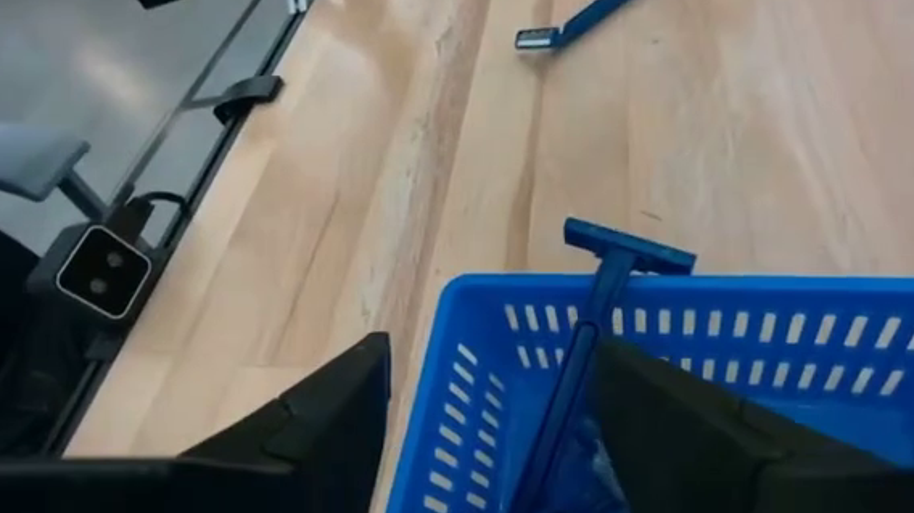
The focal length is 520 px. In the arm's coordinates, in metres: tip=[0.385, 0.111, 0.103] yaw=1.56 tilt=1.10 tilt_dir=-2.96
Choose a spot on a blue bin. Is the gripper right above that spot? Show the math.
Blue bin: at (826, 348)
Where the gripper would land: (539, 442)
Offset right in the image ≈ 0.084 m
Offset up in the image ≈ 0.024 m
Image right, in the arm's axes = (cos(yaw), sin(yaw)) = (cos(1.56), sin(1.56)) = (0.011, 1.000)
Image up, in the arm's axes = (-sin(yaw), cos(yaw)) = (-1.000, 0.011)
Move = offset right × image right + offset up × image up = 0.084 × (0.011, 1.000) + 0.024 × (-1.000, 0.011) = (-0.023, 0.084) m
Target = tip + move = (0.385, 0.111) + (-0.023, 0.084) = (0.362, 0.195) m
Distance to move = √((-0.023)² + 0.084²) = 0.087 m
Lined up (within 0.02 m)? 0.087 ≥ 0.02, so no
